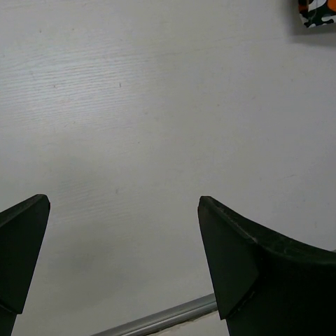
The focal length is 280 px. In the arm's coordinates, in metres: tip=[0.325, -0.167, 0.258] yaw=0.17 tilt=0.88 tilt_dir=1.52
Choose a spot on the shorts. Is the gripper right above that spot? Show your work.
Shorts: at (329, 10)
Spot straight below the gripper: (85, 177)
Offset right in the picture ~ 0.338 m
Offset up in the picture ~ 0.235 m
Picture right, in the arm's axes = (cos(yaw), sin(yaw)) = (cos(0.17), sin(0.17)) = (0.986, 0.169)
Picture up, in the arm's axes = (-sin(yaw), cos(yaw)) = (-0.169, 0.986)
Move = offset right * picture right + offset up * picture up = 0.338 * (0.986, 0.169) + 0.235 * (-0.169, 0.986) = (0.294, 0.289) m
New position = tip + move = (0.325, -0.167) + (0.294, 0.289) = (0.619, 0.122) m
Distance to move = sqrt(0.294**2 + 0.289**2) = 0.412 m
Lined up (within 0.02 m)? 0.412 >= 0.02, so no
